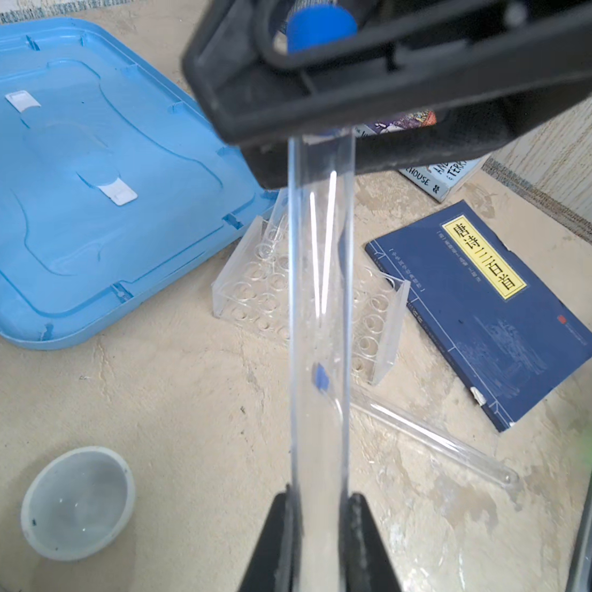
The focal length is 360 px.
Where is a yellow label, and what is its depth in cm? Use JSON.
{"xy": [492, 266], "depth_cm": 34.7}
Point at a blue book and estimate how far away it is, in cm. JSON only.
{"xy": [514, 341], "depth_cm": 30.9}
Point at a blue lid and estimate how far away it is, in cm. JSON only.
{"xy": [58, 175], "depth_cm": 29.8}
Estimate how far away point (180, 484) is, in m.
0.21
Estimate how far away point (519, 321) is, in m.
0.32
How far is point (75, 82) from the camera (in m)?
0.36
